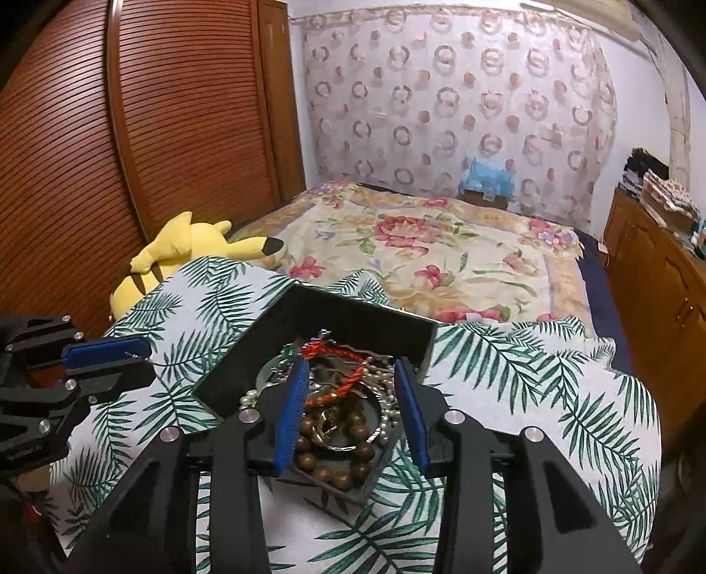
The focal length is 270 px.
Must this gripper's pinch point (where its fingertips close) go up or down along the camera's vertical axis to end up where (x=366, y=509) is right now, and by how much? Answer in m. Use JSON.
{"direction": "down", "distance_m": 0.102}

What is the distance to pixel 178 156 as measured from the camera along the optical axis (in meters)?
0.748

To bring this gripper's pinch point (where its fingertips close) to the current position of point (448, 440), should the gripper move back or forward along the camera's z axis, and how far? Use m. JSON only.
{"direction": "back", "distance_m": 0.060}

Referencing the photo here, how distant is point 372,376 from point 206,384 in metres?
0.125

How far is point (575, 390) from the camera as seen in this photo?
0.172 metres

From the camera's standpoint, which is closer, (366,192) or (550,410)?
(550,410)

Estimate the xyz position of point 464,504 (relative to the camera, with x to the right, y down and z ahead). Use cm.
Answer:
(2.5, 4.6, 4.4)

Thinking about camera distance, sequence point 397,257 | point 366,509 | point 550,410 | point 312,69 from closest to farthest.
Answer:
1. point 366,509
2. point 550,410
3. point 397,257
4. point 312,69

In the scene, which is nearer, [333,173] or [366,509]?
[366,509]

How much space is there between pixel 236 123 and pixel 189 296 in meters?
0.993

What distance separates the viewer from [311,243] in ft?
3.182

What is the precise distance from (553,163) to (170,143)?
210.0cm

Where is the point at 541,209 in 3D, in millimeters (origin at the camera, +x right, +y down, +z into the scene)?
(1327, -622, 1492)

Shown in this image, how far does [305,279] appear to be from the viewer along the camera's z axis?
2.532 feet

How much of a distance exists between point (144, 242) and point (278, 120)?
858 mm

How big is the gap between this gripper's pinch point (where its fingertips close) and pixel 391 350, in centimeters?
9.1

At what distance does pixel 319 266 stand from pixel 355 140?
59.75 inches

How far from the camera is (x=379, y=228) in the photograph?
105.8 centimetres

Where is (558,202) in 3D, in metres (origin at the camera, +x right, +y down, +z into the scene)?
(1.423, -0.654, 1.387)

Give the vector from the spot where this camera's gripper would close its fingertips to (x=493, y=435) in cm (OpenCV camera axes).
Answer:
(4.3, 0.6, -6.1)

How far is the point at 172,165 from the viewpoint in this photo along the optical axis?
739 millimetres

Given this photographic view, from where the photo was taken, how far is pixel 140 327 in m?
0.290

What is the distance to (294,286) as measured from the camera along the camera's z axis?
8.98 inches

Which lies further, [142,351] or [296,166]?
[296,166]

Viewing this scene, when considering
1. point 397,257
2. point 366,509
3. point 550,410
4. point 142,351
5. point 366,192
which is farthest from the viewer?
point 366,192

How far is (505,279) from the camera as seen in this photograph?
75.0 cm

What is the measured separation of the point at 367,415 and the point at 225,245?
661 millimetres
